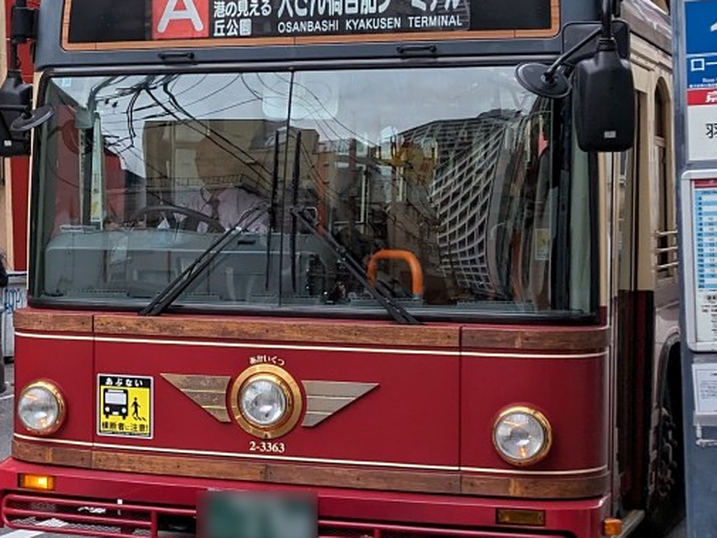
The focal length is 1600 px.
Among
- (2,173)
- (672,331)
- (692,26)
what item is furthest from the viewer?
(2,173)

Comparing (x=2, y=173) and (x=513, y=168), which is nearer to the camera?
(x=513, y=168)

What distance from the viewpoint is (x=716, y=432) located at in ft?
19.3

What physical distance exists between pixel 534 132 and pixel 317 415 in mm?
1375

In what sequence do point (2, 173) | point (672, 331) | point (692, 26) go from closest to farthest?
point (692, 26) < point (672, 331) < point (2, 173)

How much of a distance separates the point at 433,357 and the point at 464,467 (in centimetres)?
44

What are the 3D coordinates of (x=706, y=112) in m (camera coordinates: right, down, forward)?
(1.23, -0.56, 5.78)

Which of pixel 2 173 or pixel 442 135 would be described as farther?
pixel 2 173

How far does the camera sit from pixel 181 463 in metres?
6.41

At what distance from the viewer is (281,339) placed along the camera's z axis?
623 centimetres

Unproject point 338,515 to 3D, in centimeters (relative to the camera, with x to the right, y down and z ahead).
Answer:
(-8, 96, 621)

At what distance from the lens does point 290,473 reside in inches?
247

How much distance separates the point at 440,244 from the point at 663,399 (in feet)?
8.46

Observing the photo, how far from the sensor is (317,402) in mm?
6245

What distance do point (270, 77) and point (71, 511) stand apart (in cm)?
197

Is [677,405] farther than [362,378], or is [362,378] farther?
[677,405]

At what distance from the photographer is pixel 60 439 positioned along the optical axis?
21.7 ft

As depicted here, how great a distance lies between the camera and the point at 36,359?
21.9 feet

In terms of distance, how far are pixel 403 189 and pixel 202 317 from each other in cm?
95

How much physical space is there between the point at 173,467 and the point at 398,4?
2.06m

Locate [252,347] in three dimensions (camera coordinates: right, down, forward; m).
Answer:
(-0.42, 0.31, 6.26)

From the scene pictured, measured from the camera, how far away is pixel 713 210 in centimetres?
576

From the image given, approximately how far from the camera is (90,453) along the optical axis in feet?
21.5
